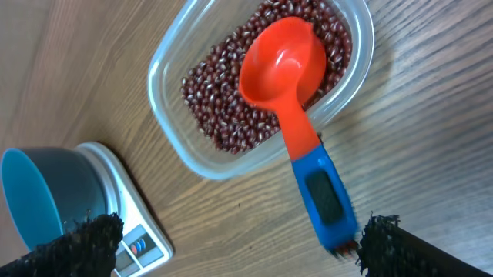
the scale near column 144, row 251 relative to gripper (centimeters):
left: 14.6, then down: 22.8, then forward: 18.6
forward end effector travel left to the orange-red scoop near column 283, row 68 (centimeters):
11.4
left or right from the jaws to the bowl near column 208, row 19:
left
sideways offset of the orange-red scoop near column 283, row 68 from fingertips (centimeters):
right: 2.7
the bowl near column 208, row 19 approach depth from the gripper tips (centimeters):
13.1
